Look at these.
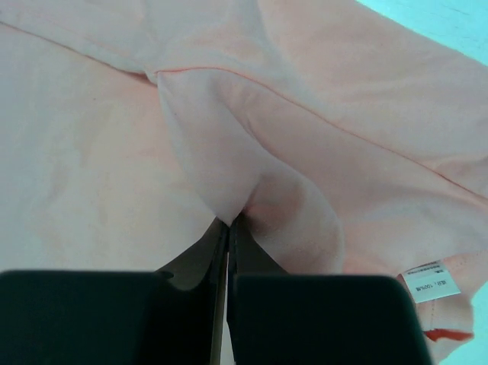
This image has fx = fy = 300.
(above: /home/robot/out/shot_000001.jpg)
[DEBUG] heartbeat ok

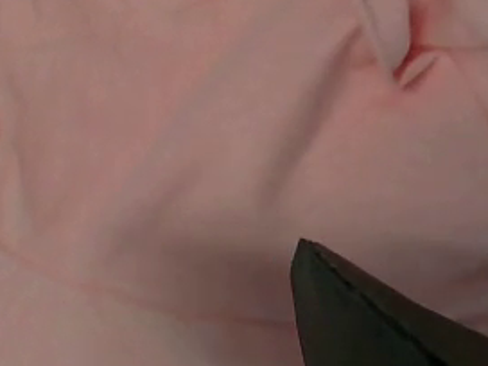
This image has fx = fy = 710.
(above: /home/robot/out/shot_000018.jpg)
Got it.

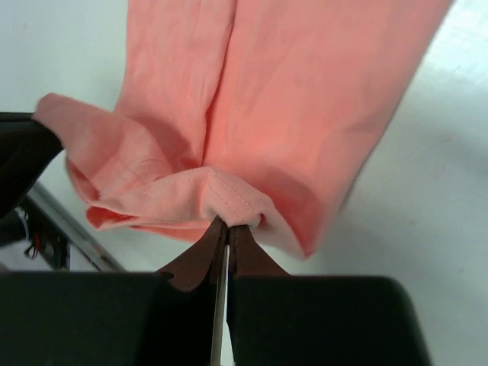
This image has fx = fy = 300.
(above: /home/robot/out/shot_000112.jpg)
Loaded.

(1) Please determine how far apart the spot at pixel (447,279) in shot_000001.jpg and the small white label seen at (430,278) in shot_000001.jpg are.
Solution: Approximately 0.9 centimeters.
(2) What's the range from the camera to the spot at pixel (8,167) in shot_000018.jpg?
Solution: That's 29.1 centimeters.
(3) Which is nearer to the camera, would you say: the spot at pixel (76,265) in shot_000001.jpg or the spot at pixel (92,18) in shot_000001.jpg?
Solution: Closer: the spot at pixel (92,18) in shot_000001.jpg
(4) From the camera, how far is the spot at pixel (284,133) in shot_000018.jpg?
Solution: It's 25.4 centimeters away.
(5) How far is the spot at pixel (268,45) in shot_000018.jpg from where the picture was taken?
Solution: 25.3 centimeters from the camera.
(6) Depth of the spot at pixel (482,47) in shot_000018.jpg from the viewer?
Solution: 21.9 centimeters, roughly.
